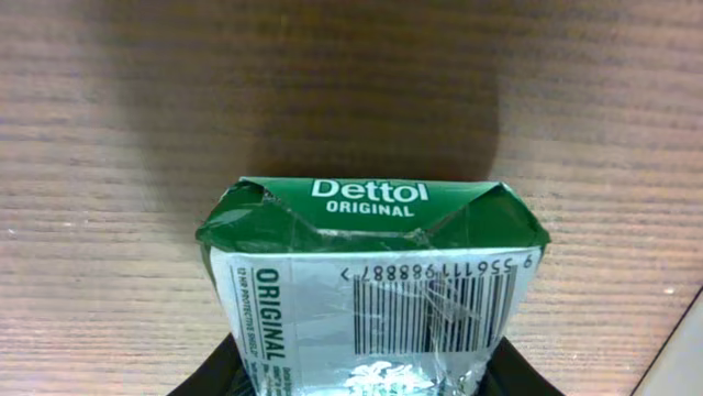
[request] Give me the depth of point 181,165.
[reply] 7.4 centimetres
[request] From the camera, how far is point 20,51?
[reply] 6.1 centimetres
[request] How far is point 317,146 from where the picture was taken?
[reply] 7.3 centimetres
[request] Which is more close to camera, point 588,197 or point 272,359?
[reply] Point 272,359
[request] How far into the scene is point 587,127, counting from the camera?
[reply] 7.3 centimetres
